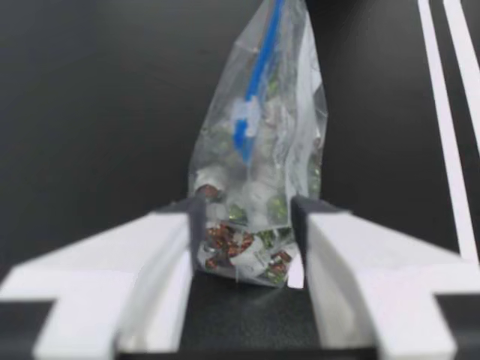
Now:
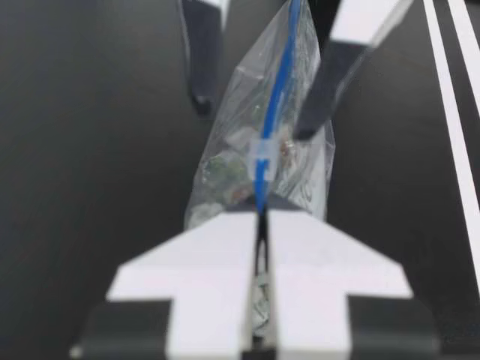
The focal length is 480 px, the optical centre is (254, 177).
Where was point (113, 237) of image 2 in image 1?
[125, 198]
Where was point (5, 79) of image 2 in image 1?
[18, 55]
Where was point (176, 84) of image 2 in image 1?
[179, 59]
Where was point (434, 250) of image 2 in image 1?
[419, 209]
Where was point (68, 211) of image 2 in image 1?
[83, 175]
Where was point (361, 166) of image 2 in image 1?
[353, 135]
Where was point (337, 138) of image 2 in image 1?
[331, 109]
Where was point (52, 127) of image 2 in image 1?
[65, 99]
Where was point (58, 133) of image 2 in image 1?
[70, 105]
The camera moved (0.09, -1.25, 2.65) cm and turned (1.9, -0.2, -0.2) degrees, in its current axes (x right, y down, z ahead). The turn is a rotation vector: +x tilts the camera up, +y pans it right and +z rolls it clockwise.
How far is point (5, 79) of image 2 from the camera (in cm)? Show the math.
Match in image 1: (18, 55)
Lens distortion: small
Corrected for the turn = (18, 55) rotated by (-1.9, 0.2, 0.2) degrees = (22, 71)
Shift in x = 22 - 5 = 17 px
Pixels from centre = 22 - 254 = -232 px
Depth = (focal length · move right - pixels from centre · move ahead) / shift = (480 · 0.09 - (-232) · 2.65) / 17 = (43.2 - (-614.8)) / 17 = 658 / 17 = 38.7 cm
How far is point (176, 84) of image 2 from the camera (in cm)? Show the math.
Match in image 1: (179, 59)
Lens distortion: small
Corrected for the turn = (179, 59) rotated by (-1.9, 0.2, 0.2) degrees = (182, 76)
Shift in y = 76 - 84 = -8 px, too small to triangulate
Depth by eye ≈ 38.8 cm
